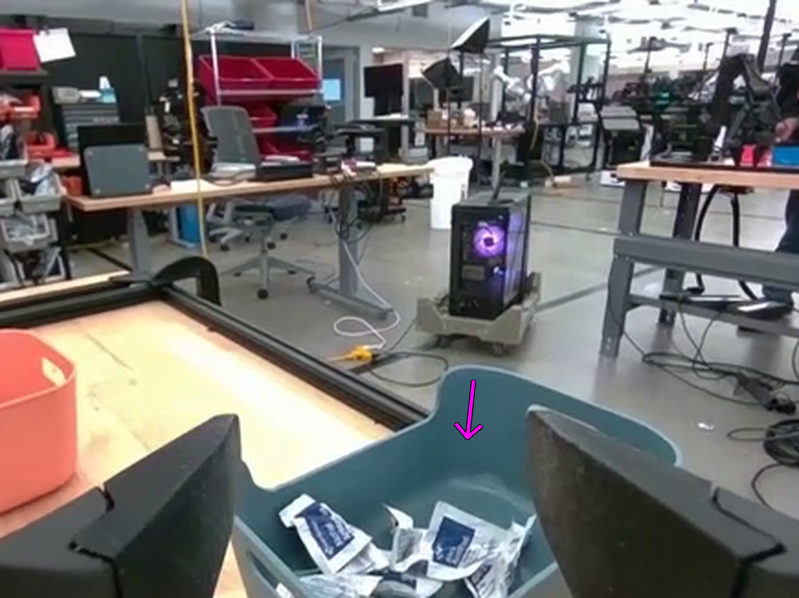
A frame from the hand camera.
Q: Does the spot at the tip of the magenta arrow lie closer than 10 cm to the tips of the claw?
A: no
